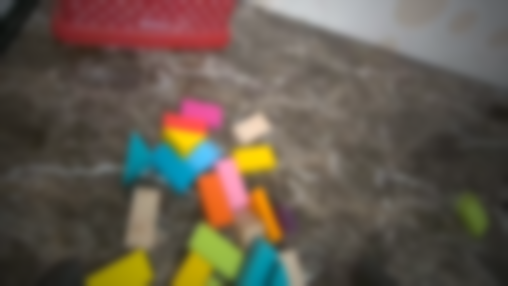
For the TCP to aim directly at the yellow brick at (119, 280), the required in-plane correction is 9.2 cm left and 18.0 cm down.
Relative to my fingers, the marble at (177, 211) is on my left.
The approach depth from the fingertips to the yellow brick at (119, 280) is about 12.0 cm.
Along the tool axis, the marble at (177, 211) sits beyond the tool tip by 19.8 cm.
